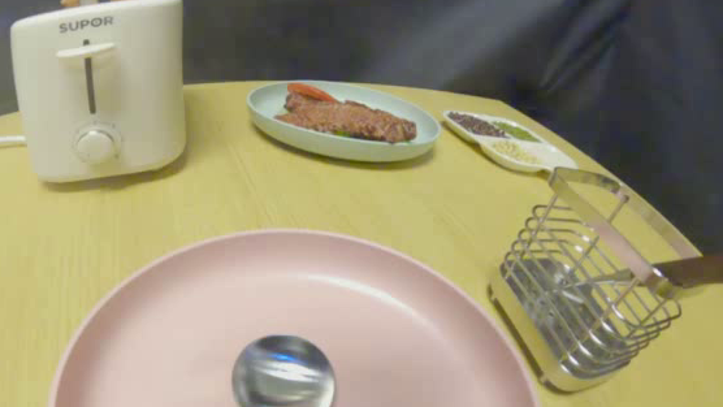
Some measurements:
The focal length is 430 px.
> For this image, is the cream toaster near (98, 87) less than 10cm away from the camera?
no
> what is distance of the small divided dish near (509, 141) to the camera
Measure in cm.
54.7cm
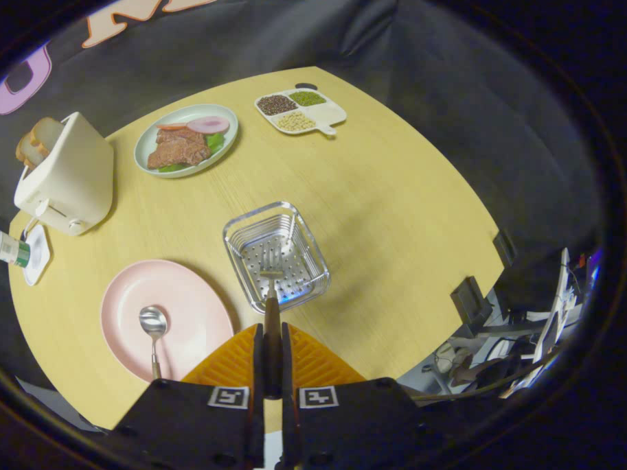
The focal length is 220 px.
> For this image, is the yellow wooden table near (382, 189) less than 50cm away from the camera?
yes
> what is distance of the pink plate near (189, 306) to the camera
Measure in cm.
24.0cm
